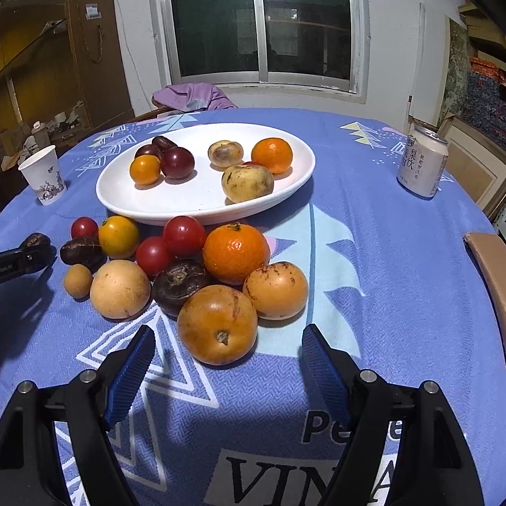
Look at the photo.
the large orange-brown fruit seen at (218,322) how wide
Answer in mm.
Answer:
Close to 42 millimetres.
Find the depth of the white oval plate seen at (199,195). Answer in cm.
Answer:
Estimated at 24.1 centimetres.
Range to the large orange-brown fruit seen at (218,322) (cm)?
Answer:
Its depth is about 11.6 centimetres.
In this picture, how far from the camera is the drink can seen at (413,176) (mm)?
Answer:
231 millimetres or so.
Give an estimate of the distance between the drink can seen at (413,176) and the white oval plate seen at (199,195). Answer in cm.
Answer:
roughly 27.8 centimetres
